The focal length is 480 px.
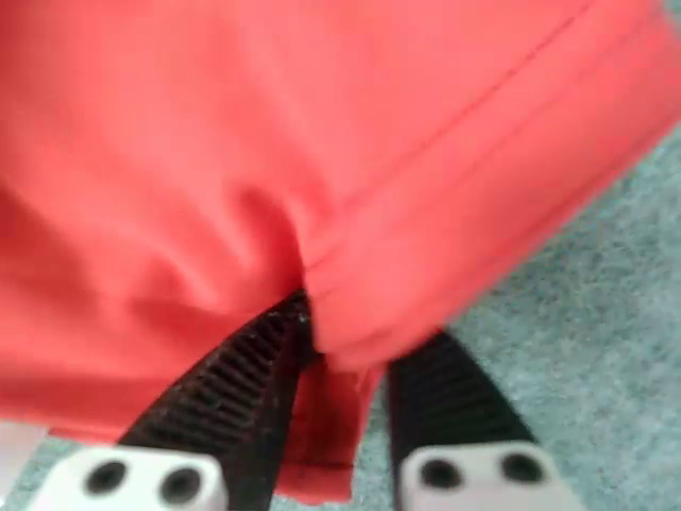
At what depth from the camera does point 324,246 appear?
0.12m

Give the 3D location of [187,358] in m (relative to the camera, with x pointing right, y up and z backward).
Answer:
(-0.039, -0.029, -0.129)

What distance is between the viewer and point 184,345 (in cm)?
12.8

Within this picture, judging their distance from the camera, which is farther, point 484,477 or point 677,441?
point 677,441

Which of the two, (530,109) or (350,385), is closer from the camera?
(530,109)

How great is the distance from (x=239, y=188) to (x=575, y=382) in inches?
4.01

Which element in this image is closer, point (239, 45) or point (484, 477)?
point (484, 477)

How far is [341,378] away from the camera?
12.7cm

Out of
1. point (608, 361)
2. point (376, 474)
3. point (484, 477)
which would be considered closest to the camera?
point (484, 477)

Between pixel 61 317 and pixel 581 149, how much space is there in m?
0.13

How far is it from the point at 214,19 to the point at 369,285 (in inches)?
2.59

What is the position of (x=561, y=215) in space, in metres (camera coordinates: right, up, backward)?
(0.050, 0.007, -0.107)

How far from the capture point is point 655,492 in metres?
0.15

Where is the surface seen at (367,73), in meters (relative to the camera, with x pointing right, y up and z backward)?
(0.007, 0.036, -0.099)

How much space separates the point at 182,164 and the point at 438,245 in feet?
0.20

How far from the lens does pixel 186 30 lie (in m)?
0.10

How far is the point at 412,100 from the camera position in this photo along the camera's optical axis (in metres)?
0.10

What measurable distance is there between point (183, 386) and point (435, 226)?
6.3 centimetres

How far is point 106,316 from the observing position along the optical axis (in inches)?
4.92

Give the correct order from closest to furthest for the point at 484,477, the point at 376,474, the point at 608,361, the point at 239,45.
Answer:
1. the point at 484,477
2. the point at 239,45
3. the point at 608,361
4. the point at 376,474

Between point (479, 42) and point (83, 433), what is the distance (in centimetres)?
13.7

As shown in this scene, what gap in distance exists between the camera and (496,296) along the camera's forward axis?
0.12 meters

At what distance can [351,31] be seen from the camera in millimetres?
95
